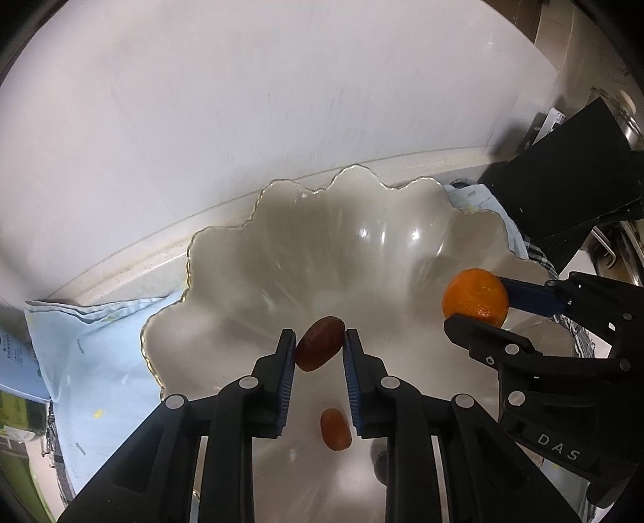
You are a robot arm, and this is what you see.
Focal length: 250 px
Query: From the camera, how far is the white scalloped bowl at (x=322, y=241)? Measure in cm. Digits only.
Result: 17.9
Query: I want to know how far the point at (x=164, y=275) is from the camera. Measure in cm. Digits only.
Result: 16.8
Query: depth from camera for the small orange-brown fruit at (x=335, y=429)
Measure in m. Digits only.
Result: 0.128
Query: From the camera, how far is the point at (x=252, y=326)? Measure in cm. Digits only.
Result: 15.9
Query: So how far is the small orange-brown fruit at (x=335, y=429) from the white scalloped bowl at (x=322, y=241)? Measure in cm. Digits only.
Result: 12.8
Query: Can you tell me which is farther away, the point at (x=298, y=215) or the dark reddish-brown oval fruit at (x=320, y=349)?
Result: point at (x=298, y=215)
